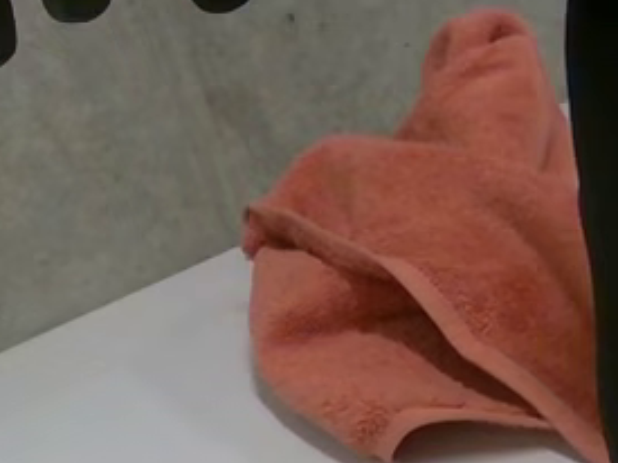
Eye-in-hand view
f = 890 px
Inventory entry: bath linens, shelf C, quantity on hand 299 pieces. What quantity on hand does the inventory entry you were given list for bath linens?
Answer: The entry lists 299 pieces on hand.
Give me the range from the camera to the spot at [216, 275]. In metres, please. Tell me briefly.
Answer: The spot at [216, 275] appears at a camera distance of 0.661 m.
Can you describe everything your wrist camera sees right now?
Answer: A crumpled orange-red towel lies on a plain white surface, with its hemmed edge running across the front. Behind it is a mottled grey surface that looks like a concrete wall. Dark shapes, possibly parts of the gripper, show along the top left and right edges of the view.
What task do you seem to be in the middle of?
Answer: I seem to be handling a crumpled towel, perhaps to pick it up or fold it.
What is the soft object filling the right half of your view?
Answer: It is a crumpled towel.
